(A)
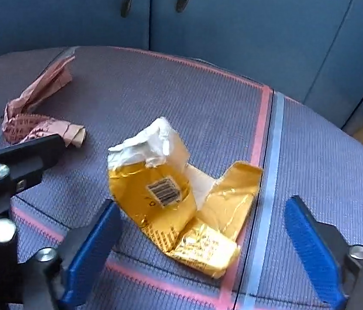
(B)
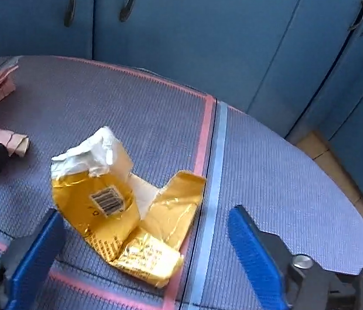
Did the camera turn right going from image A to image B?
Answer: yes
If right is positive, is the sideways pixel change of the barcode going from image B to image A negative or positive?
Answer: positive
